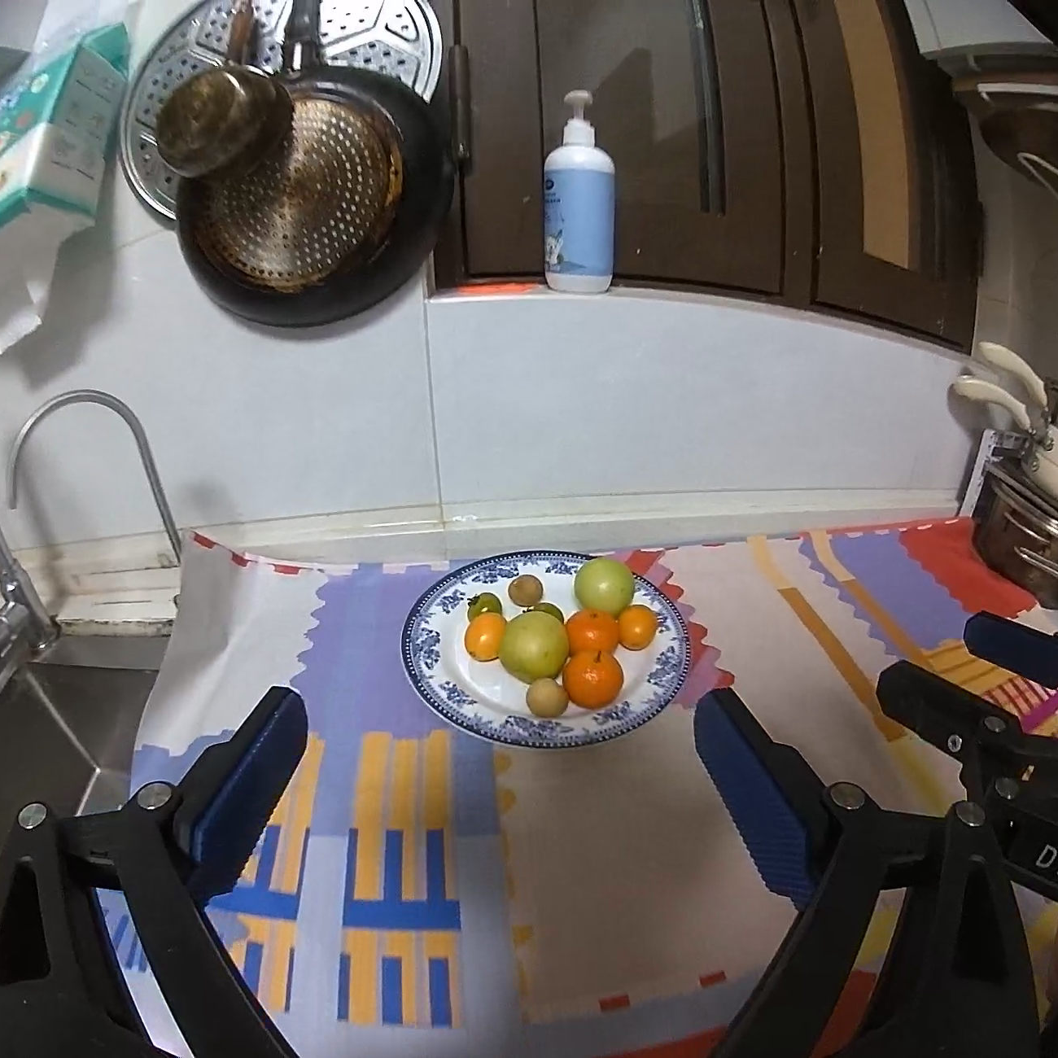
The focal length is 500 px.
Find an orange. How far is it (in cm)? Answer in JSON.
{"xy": [594, 677], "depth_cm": 30.9}
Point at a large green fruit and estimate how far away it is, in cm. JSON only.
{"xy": [535, 644], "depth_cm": 32.3}
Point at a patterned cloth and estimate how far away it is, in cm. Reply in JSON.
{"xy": [440, 890], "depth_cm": 21.7}
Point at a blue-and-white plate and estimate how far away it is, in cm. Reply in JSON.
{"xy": [476, 696], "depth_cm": 32.9}
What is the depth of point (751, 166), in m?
0.347
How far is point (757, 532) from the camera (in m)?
0.480
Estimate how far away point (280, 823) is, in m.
0.247
